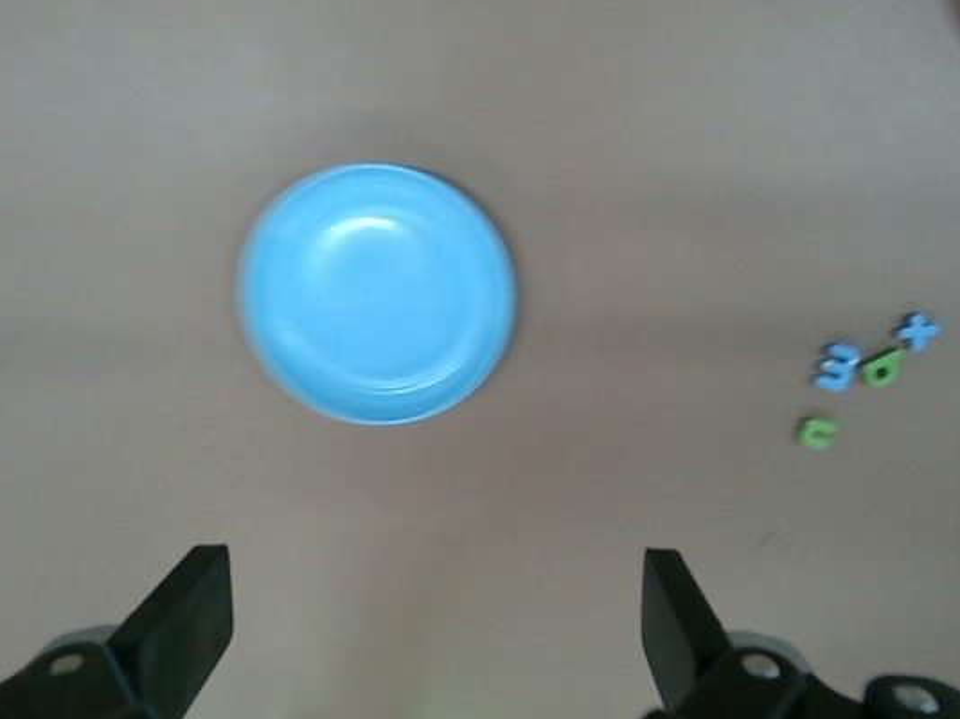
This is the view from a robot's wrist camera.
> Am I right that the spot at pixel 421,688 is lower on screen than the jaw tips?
Yes.
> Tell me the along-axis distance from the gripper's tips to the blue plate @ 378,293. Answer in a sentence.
The approach depth from the fingertips to the blue plate @ 378,293 is about 38.4 centimetres.
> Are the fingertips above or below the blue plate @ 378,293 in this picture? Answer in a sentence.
The fingertips appear below the blue plate @ 378,293 in the picture.
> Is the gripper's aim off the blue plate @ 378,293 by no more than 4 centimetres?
No.
